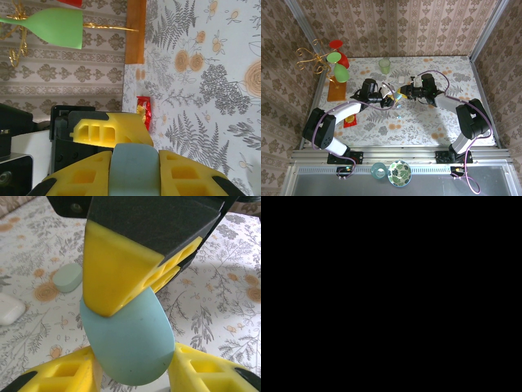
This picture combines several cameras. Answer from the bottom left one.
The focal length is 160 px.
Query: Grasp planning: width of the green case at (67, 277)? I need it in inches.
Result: 2.3 in
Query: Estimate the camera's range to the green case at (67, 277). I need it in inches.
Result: 11.1 in
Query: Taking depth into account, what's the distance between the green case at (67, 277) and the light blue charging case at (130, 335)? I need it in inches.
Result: 9.6 in
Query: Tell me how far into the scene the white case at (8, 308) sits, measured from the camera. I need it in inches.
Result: 9.6 in
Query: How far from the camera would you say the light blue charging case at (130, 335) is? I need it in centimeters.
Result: 7.5 cm
